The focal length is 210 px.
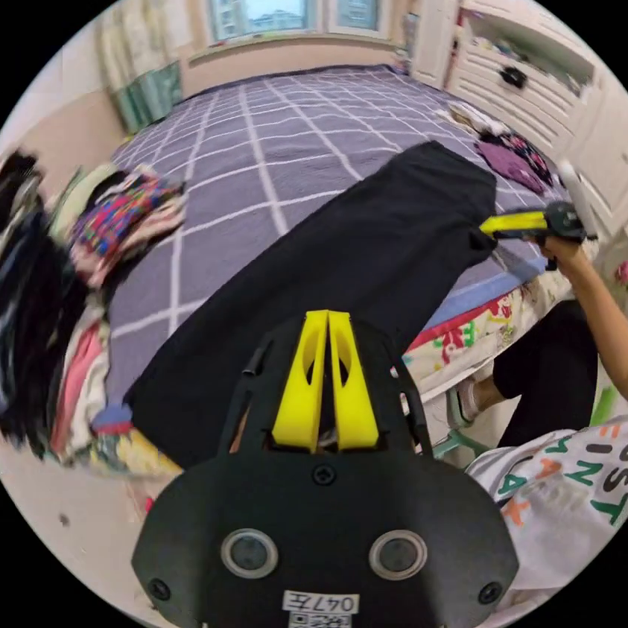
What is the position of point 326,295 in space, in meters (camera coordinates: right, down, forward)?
(0.018, -0.027, 0.296)

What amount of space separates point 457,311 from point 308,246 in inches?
10.45

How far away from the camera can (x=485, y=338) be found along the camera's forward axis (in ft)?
0.94

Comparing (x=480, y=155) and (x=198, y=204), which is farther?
(x=480, y=155)

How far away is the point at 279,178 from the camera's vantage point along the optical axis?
1.379 ft

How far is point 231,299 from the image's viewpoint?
0.29m

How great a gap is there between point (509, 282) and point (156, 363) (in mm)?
649

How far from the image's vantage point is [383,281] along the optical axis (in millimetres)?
305

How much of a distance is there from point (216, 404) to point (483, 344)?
42.9 centimetres

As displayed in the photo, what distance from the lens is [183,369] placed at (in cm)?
25.8

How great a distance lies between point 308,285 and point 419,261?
0.20 metres

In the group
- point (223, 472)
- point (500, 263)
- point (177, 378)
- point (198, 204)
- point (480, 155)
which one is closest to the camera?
point (223, 472)

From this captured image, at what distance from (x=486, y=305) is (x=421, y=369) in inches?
6.92

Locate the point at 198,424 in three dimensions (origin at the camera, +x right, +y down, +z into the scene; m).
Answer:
(-0.158, 0.149, 0.237)

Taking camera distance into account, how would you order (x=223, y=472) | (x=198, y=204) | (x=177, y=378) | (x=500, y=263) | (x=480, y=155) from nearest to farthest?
(x=223, y=472) → (x=177, y=378) → (x=500, y=263) → (x=198, y=204) → (x=480, y=155)

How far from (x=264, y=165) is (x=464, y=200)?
50.9cm

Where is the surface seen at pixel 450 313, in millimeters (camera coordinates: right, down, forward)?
(215, -1, 288)

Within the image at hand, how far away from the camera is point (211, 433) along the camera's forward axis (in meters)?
0.23

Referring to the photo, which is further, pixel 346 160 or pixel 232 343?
pixel 346 160

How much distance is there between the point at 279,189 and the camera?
40.2 centimetres

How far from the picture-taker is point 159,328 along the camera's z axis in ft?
0.95

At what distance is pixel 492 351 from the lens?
0.29m
